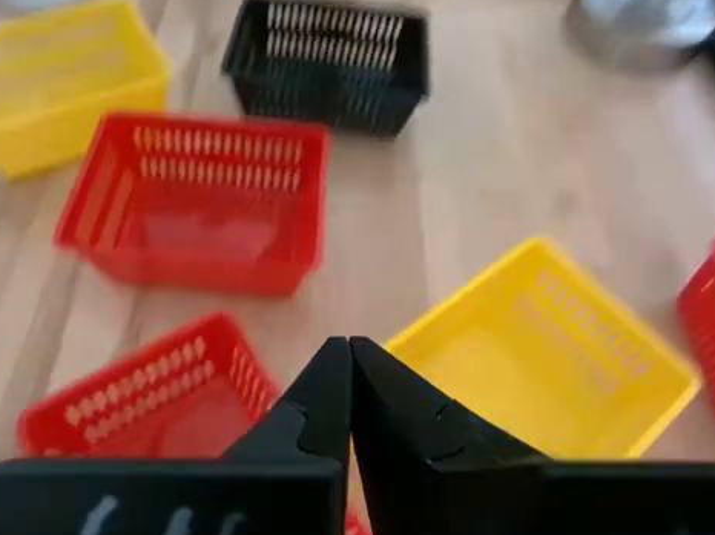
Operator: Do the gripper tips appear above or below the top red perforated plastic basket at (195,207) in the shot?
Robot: Below
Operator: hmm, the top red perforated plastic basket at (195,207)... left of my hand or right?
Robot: left
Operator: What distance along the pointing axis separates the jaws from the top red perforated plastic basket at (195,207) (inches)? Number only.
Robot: 10.3
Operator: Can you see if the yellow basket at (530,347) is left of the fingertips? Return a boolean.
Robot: False
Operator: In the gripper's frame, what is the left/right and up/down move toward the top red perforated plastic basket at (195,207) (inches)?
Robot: left 3.3, down 1.0
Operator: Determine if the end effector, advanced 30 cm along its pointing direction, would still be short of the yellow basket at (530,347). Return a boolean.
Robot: False
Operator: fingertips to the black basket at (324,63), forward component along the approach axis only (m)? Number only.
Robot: 0.385
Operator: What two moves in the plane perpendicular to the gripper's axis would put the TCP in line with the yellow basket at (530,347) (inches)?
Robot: right 5.5, down 4.0
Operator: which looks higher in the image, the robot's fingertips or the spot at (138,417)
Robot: The robot's fingertips
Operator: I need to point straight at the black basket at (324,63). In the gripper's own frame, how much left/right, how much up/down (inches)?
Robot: right 0.5, up 3.0
